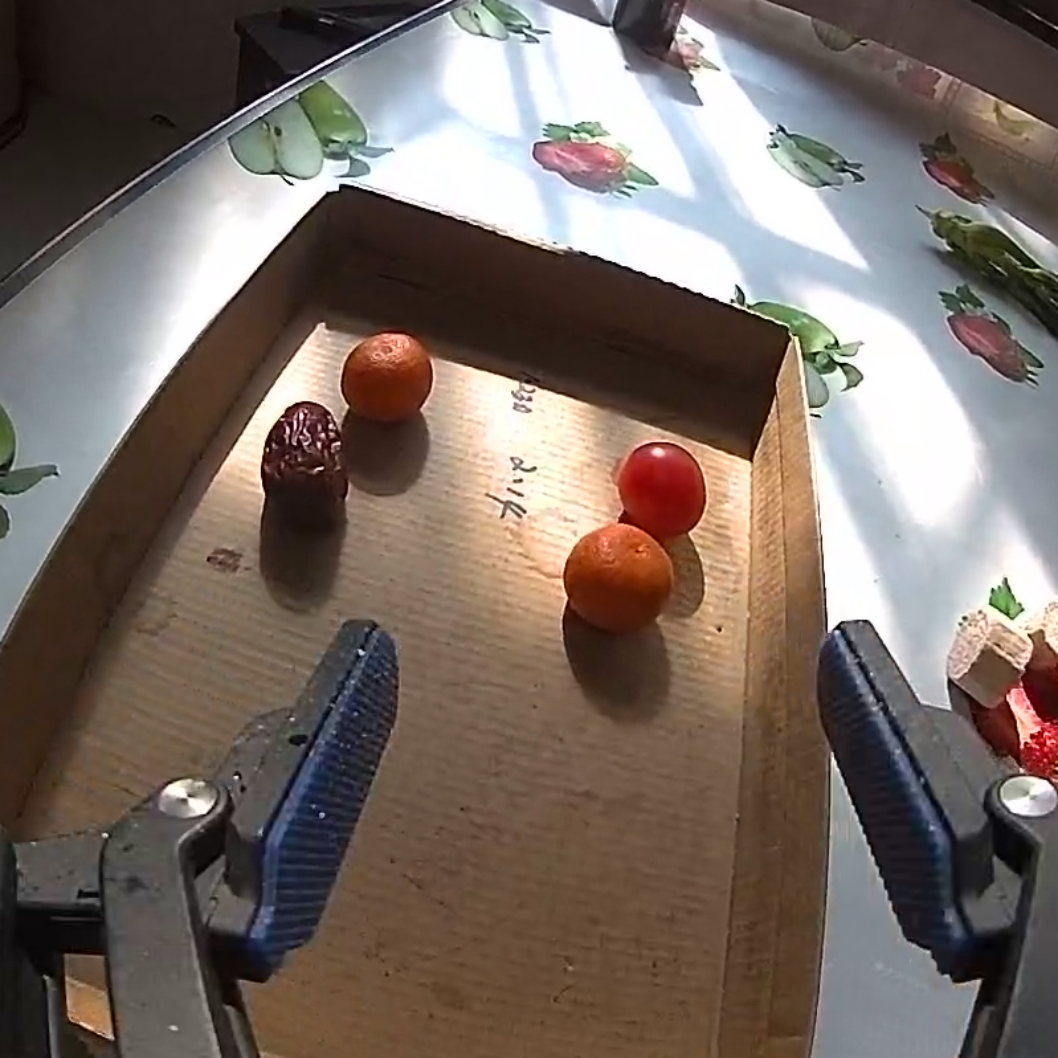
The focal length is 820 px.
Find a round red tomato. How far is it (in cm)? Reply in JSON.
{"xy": [658, 485], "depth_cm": 26.2}
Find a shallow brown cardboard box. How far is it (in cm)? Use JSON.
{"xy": [783, 721], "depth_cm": 22.3}
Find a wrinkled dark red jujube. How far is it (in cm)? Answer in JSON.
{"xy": [303, 462], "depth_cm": 22.6}
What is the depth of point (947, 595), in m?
0.30
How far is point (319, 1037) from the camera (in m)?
0.14
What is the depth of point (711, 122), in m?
0.55
